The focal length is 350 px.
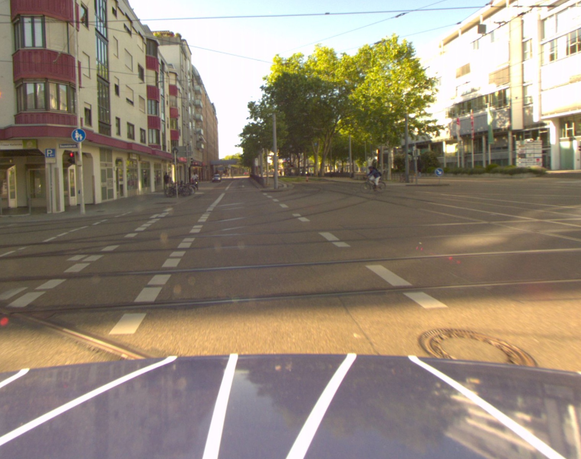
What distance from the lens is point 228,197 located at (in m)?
23.4

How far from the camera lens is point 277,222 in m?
11.0

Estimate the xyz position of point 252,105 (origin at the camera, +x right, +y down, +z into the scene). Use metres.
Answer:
(-4.11, -12.85, 34.58)

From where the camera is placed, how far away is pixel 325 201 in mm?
17405

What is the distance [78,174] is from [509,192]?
23.2 m

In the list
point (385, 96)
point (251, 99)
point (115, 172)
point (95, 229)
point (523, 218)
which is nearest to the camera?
point (95, 229)

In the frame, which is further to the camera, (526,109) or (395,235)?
(526,109)

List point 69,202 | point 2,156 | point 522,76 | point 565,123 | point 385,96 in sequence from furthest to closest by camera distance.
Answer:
1. point 522,76
2. point 565,123
3. point 385,96
4. point 69,202
5. point 2,156

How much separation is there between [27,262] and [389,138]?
34.7 meters

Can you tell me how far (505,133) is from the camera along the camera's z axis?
192 feet

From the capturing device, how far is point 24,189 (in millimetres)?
17762

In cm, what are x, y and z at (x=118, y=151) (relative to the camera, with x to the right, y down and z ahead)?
(-1188, -525, 2193)

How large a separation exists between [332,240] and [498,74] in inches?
2414

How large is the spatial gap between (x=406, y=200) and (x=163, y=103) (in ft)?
98.7

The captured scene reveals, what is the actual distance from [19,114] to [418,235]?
15807 mm

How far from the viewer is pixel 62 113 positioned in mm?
13555

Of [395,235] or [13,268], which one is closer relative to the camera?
[13,268]

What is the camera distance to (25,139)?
13.0m

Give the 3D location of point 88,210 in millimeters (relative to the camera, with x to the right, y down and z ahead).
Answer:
(-10265, -916, 16239)

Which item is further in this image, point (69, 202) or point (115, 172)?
point (115, 172)

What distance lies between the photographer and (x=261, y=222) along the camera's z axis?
11026 millimetres

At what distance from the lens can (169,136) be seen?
38326 millimetres

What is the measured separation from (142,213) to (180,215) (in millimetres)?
2395
